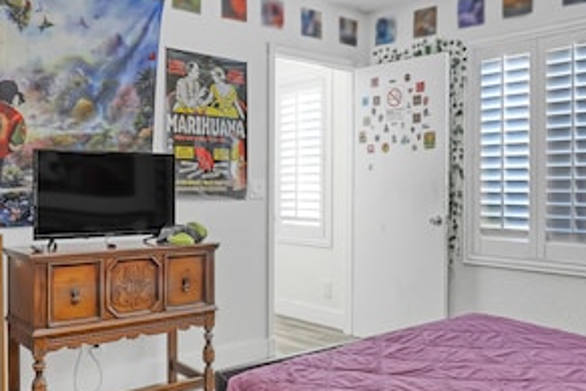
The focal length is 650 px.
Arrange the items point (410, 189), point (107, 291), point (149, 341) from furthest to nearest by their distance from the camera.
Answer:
point (410, 189)
point (149, 341)
point (107, 291)

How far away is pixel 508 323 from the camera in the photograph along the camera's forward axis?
10.1 feet

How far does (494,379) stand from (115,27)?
2.68 metres

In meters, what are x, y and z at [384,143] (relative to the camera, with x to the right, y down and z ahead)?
(0.68, -0.39, 4.84)

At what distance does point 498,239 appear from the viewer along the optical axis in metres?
4.21

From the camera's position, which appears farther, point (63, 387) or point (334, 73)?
point (334, 73)

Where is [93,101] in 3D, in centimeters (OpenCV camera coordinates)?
(-110, -52, 352)

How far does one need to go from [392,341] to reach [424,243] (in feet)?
6.25

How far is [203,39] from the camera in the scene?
13.2 ft

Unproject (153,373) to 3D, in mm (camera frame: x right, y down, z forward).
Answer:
(-826, 1054, 3835)

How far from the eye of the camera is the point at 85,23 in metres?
3.49

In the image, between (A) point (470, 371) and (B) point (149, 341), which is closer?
(A) point (470, 371)

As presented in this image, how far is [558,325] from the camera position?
156 inches

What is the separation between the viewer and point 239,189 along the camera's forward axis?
4.21m

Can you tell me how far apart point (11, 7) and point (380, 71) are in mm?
2609

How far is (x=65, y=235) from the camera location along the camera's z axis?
3.15 metres

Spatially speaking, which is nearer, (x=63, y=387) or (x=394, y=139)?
(x=63, y=387)

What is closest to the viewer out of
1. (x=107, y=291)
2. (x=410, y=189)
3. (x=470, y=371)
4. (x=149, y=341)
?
(x=470, y=371)

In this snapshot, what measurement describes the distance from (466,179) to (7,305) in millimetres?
2913

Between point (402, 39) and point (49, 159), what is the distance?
280 centimetres

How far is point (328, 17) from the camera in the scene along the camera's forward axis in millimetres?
4764

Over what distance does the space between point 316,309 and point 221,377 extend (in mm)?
3321

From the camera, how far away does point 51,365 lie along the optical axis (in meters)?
3.42
